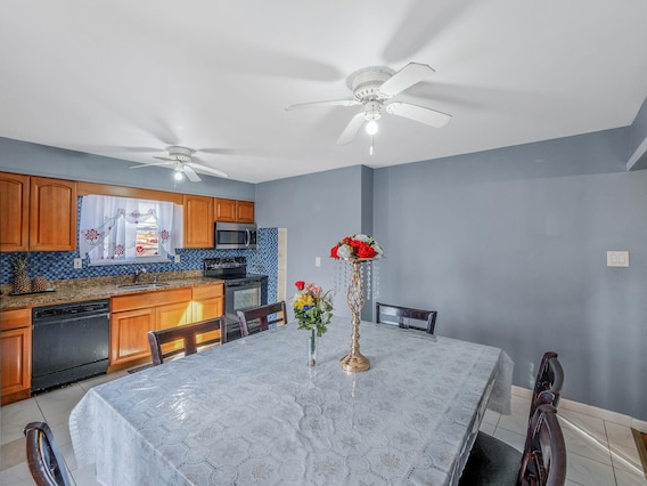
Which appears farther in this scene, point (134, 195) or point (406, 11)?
point (134, 195)

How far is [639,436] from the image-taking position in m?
2.34

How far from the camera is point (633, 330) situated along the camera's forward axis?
244cm

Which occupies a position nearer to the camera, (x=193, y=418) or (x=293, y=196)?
(x=193, y=418)

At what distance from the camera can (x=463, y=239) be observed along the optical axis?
3205 millimetres

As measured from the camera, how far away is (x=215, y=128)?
2462 mm

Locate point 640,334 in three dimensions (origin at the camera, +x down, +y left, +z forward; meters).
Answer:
(0.70, -2.41, 2.42)

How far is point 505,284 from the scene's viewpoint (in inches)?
116

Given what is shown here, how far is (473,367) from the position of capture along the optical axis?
167 centimetres

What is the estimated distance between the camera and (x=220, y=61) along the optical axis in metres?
1.54

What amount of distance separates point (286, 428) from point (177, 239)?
11.6 feet

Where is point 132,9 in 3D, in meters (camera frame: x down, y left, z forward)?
(-0.92, 0.76, 1.20)

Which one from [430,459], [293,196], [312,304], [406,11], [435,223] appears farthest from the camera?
[293,196]

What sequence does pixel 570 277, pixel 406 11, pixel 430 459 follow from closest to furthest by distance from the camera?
pixel 430 459
pixel 406 11
pixel 570 277

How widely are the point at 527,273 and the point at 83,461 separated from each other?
332cm

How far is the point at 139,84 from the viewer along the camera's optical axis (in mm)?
1768

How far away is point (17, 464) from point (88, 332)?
1200mm

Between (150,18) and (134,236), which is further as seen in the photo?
(134,236)

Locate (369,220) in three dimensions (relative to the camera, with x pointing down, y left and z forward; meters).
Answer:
(-0.27, -0.56, 3.75)

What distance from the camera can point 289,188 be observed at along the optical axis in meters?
4.36

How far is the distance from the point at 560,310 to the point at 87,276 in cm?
475

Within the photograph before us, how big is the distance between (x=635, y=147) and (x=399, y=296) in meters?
2.30

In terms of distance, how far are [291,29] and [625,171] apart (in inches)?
110
